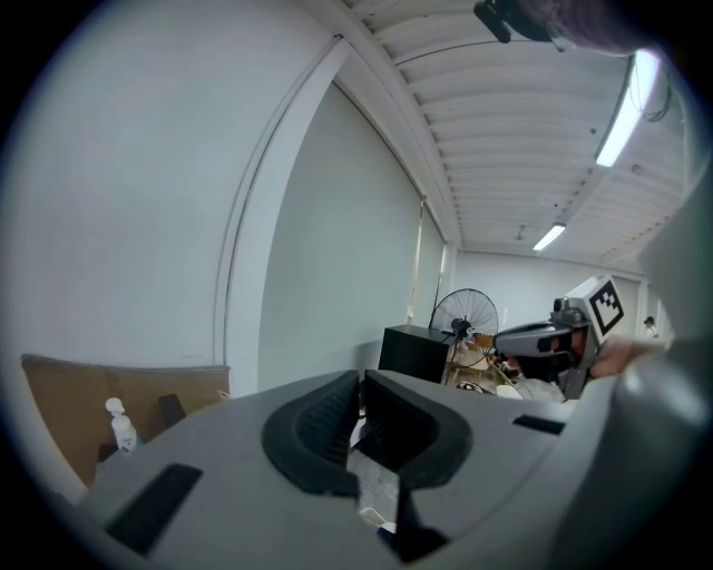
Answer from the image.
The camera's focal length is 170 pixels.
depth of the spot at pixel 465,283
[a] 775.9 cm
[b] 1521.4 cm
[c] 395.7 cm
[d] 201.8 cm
c
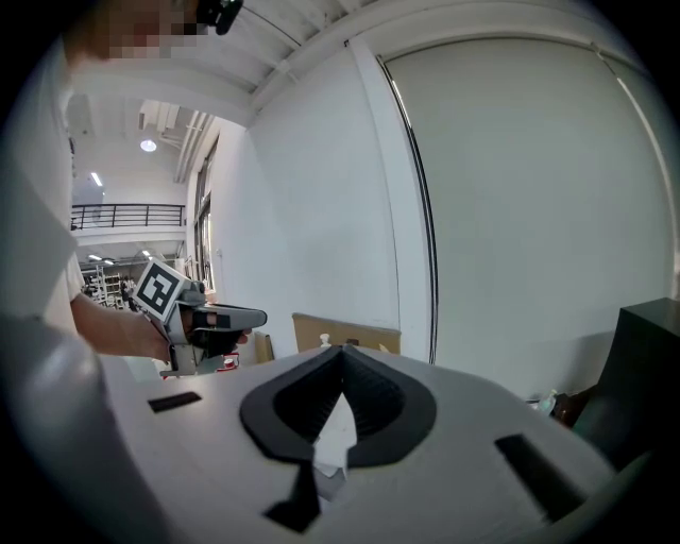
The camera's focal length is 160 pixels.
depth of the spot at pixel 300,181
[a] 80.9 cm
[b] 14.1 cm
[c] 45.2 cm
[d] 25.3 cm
a
